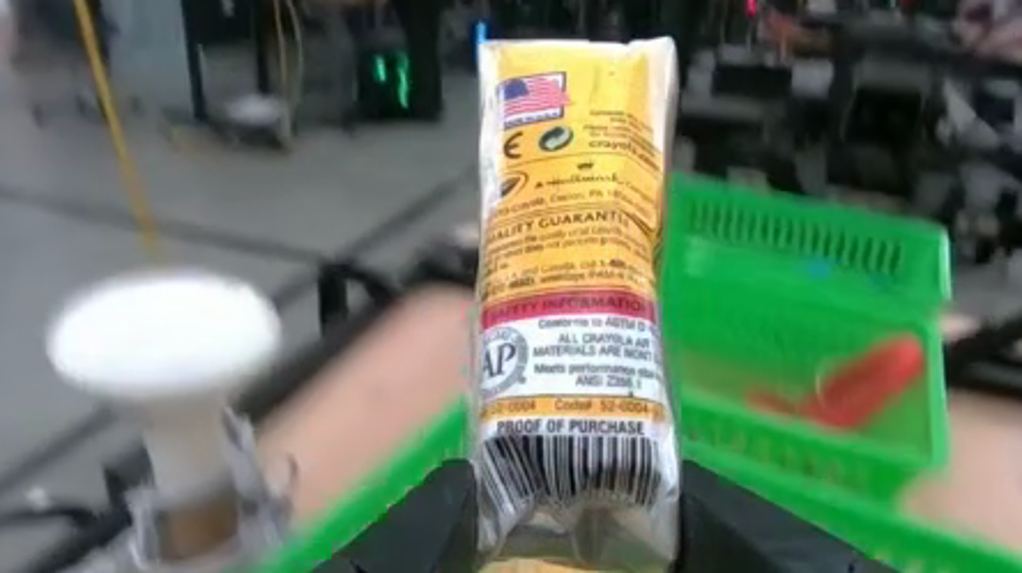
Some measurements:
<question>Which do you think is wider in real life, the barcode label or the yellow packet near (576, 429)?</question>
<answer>yellow packet</answer>
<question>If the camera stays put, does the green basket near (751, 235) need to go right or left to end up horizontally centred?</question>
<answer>left</answer>
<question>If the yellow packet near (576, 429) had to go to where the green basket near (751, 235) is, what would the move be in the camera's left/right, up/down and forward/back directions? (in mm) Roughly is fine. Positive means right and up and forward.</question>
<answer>[149, 85, 382]</answer>
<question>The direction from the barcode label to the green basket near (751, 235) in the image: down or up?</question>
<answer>up</answer>
